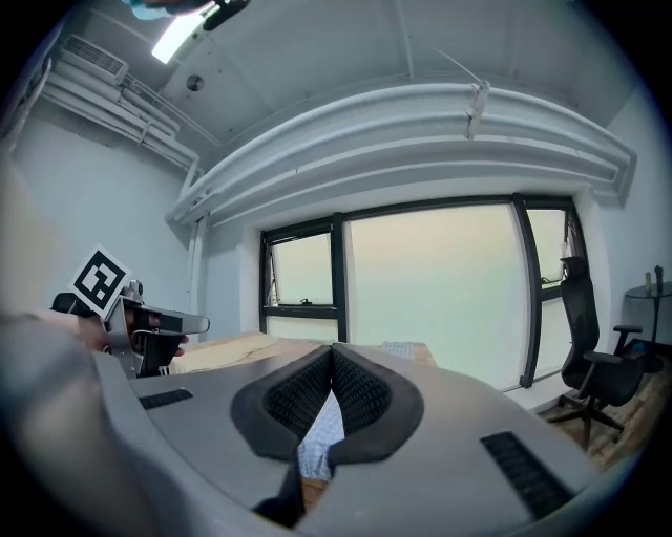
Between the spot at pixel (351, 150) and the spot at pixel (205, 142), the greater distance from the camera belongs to the spot at pixel (205, 142).
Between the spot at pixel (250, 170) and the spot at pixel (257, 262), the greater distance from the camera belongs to the spot at pixel (257, 262).
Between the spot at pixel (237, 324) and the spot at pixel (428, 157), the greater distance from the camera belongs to the spot at pixel (237, 324).
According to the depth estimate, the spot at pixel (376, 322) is 1.29 m from the camera.
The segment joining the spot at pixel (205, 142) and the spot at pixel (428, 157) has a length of 2.87 m.
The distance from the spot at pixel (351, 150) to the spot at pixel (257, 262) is 1.42 m.
